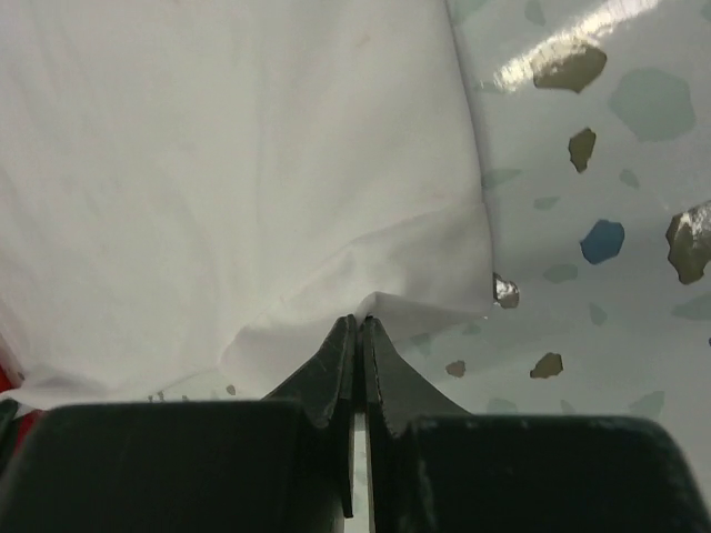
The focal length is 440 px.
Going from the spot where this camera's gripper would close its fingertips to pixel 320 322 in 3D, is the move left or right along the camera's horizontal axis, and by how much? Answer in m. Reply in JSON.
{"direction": "left", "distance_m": 0.020}

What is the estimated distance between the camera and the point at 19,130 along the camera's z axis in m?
0.319

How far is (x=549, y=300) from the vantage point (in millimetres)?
161

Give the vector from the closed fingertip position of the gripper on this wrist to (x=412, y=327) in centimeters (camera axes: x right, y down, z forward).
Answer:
(2.3, 0.6, 4.5)

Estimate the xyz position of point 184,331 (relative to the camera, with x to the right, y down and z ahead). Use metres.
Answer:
(-0.121, 0.039, 0.293)

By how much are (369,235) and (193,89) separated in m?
0.118

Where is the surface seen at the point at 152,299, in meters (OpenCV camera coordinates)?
(-0.146, 0.018, 0.300)

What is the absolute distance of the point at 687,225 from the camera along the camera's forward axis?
0.132 m

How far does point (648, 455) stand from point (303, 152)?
0.183 m

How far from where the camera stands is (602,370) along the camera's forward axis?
15.9cm

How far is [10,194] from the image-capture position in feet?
1.186

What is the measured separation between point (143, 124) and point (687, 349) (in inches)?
10.86

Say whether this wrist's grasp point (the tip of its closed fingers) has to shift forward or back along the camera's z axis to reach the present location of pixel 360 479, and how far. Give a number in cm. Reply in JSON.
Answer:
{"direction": "back", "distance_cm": 5.5}

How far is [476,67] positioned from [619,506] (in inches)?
5.81

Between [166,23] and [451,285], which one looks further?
[166,23]

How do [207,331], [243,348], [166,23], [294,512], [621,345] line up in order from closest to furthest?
1. [294,512]
2. [621,345]
3. [166,23]
4. [243,348]
5. [207,331]

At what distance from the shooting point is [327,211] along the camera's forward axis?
19.9 cm

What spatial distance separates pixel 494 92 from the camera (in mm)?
147

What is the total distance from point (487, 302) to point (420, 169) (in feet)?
0.193

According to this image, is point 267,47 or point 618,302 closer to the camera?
point 618,302

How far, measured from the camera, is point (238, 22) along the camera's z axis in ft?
0.624

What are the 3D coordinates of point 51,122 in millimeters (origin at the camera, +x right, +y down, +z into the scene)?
(-212, -102, 293)

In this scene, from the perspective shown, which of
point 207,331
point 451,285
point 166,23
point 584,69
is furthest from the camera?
point 207,331

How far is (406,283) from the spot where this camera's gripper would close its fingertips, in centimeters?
4.4

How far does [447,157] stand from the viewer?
6.39 inches

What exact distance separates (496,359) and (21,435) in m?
0.498

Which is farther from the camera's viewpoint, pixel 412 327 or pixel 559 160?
pixel 412 327
